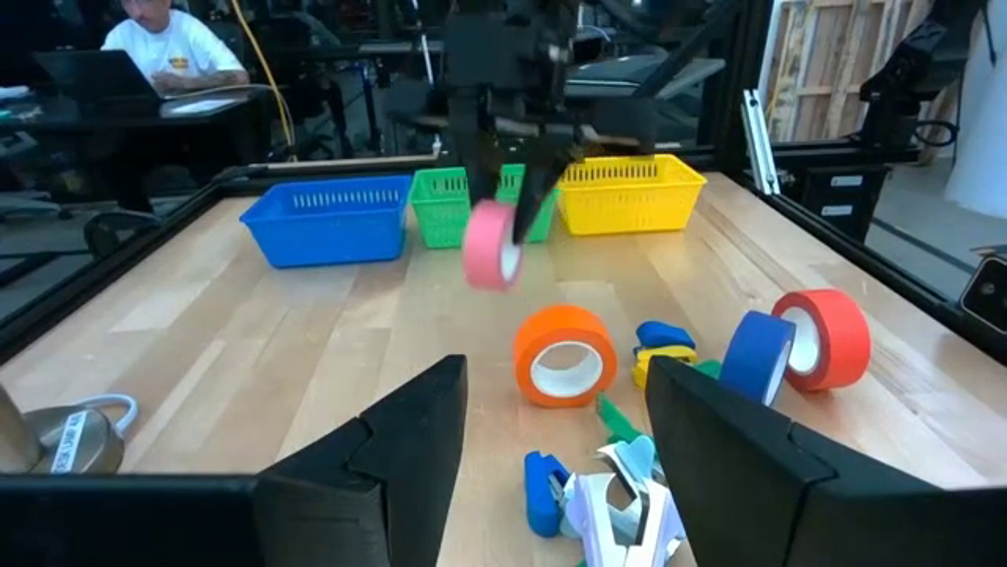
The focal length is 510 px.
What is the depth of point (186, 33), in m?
2.007
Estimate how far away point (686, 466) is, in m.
0.086
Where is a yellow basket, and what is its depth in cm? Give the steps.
Position in the image: (623, 194)
Edge pixels: (560, 198), (698, 190)
Apparent span = √((698 - 560)² + (198 - 190)²) = 138 px
Real span ≈ 14.2 cm
Depth = focal length × real span / apparent span = 510 × 14.2 / 138 = 52.5 cm
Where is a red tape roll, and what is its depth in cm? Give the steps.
Position in the image: (829, 355)
Edge pixels: (814, 290), (834, 389)
Apparent span = √((834 - 814)² + (389 - 290)²) = 101 px
Real span ≈ 6.0 cm
Depth = focal length × real span / apparent span = 510 × 6.0 / 101 = 30.3 cm
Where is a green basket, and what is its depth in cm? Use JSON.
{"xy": [435, 180], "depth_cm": 56.2}
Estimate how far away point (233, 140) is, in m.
2.007
